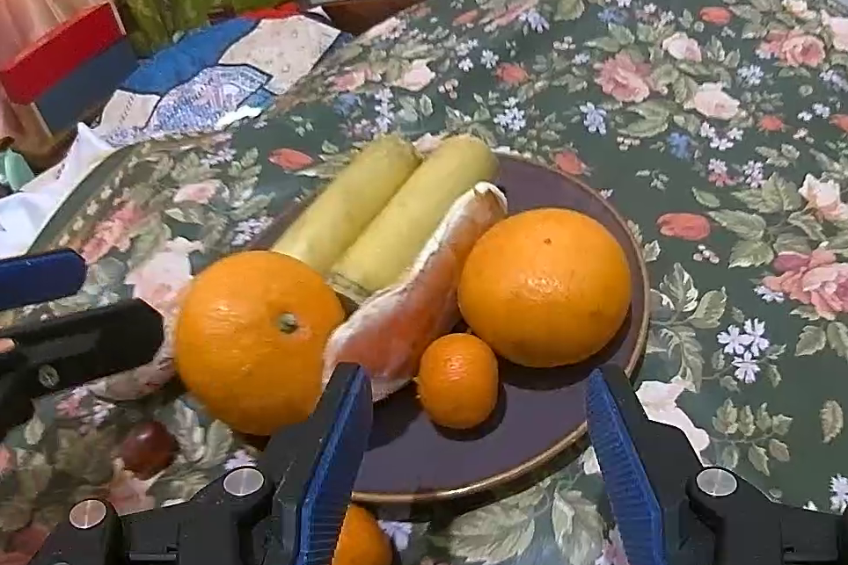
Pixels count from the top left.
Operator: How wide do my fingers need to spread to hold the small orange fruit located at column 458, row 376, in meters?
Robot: roughly 0.028m
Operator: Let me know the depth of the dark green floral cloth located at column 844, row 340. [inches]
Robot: roughly 7.5in
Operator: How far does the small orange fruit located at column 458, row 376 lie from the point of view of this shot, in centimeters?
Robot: roughly 17.8cm
